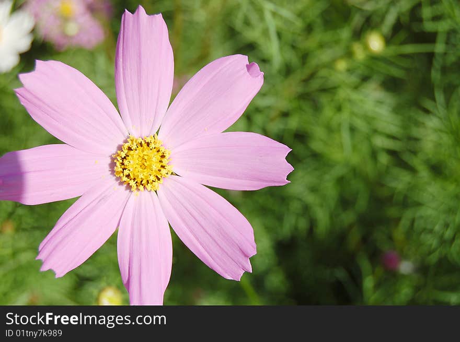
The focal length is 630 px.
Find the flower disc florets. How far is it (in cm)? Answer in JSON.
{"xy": [142, 163], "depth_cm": 16.1}
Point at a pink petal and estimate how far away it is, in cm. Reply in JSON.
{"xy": [143, 71], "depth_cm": 15.5}
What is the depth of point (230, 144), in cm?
15.8
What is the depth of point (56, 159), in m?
0.151
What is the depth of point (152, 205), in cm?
16.3
